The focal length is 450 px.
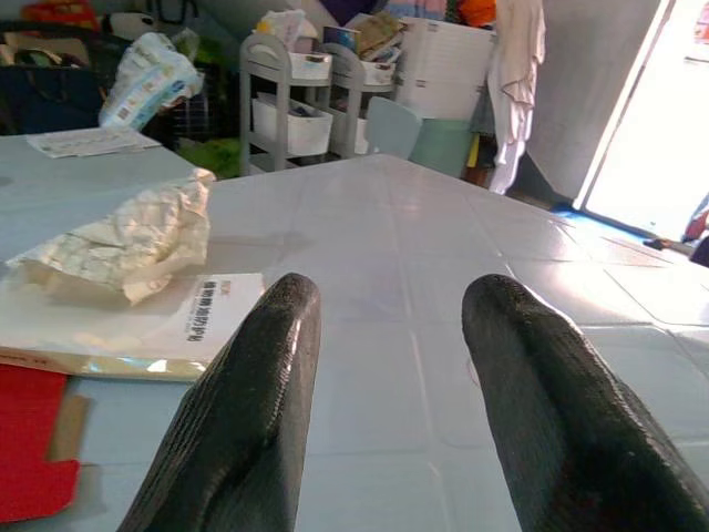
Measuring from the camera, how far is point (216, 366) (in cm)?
6.8

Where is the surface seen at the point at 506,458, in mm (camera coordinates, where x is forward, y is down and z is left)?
(77, 34, -27)

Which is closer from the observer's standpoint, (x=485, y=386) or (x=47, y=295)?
(x=485, y=386)

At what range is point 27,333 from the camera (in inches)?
9.74

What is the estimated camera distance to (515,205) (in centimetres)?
65.9

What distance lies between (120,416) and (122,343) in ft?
0.15

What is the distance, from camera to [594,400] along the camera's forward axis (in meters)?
0.06

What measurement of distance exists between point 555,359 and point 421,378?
0.24 metres

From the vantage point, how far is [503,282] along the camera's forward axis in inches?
3.78

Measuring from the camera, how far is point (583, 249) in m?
0.54

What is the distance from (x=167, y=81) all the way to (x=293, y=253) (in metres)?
1.45

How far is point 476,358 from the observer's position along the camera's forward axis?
98 mm

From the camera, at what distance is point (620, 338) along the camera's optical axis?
0.38 metres

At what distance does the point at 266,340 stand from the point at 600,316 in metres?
0.41

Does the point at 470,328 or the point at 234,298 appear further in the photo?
the point at 234,298

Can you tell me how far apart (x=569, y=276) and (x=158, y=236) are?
0.40 m

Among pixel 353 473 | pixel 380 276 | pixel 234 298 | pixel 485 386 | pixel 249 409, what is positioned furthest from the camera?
pixel 380 276

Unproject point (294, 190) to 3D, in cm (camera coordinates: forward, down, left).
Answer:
(56.9, -8.9, 7.2)

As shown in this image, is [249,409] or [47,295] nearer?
[249,409]

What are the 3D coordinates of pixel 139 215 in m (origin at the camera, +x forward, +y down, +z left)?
(0.306, -0.030, 0.144)

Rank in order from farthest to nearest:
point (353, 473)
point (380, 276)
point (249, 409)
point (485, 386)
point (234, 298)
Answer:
point (380, 276)
point (234, 298)
point (353, 473)
point (485, 386)
point (249, 409)

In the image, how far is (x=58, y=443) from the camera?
210mm
